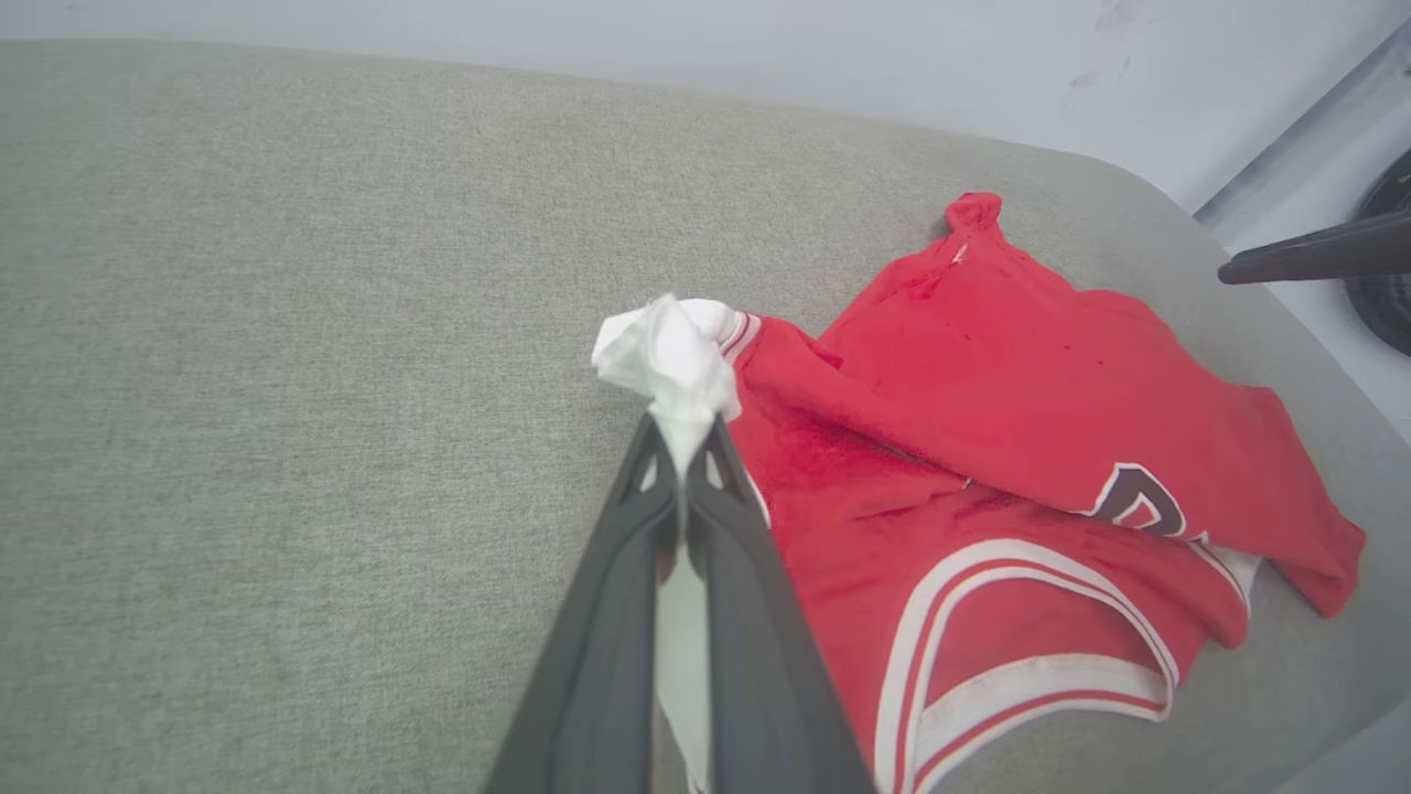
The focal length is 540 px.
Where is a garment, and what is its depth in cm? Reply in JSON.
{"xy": [1036, 492], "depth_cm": 22.1}
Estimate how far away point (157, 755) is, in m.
0.13
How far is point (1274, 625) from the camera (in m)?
0.26
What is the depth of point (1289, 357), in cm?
39.9
